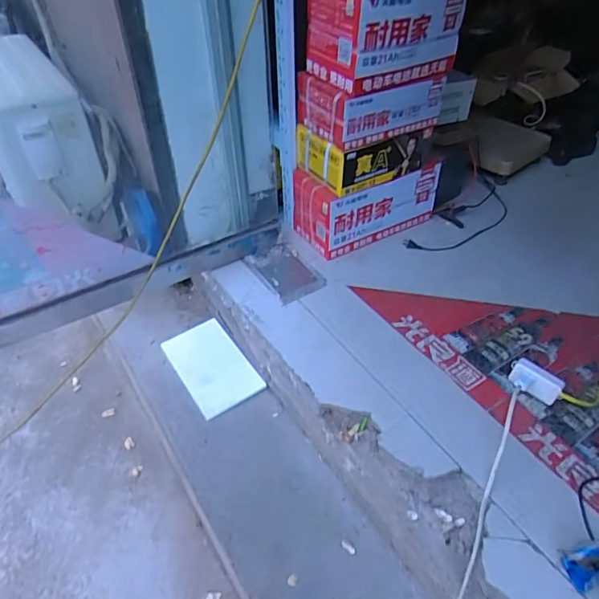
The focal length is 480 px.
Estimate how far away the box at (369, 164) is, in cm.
131.0
